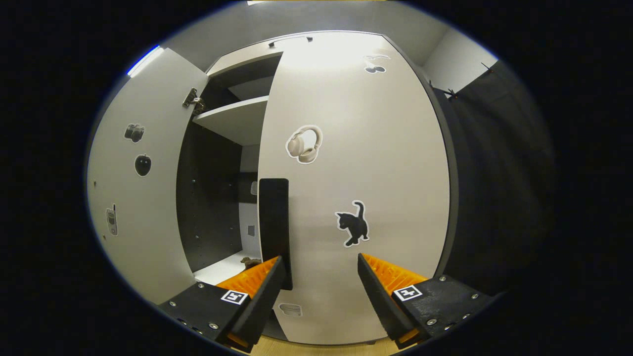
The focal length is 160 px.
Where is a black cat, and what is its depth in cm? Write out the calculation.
Location: (352, 223)
Edge pixels: (338, 226), (365, 220)
Size in the image = √((365 - 338)² + (226 - 220)²) = 28 px
Physical size ≈ 3.2 cm
Depth = focal length · physical size / size in the image = 160 · 3.2 / 28 = 18.3 cm
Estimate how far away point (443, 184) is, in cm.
16.4
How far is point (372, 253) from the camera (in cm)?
16.8
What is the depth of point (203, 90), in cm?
26.8
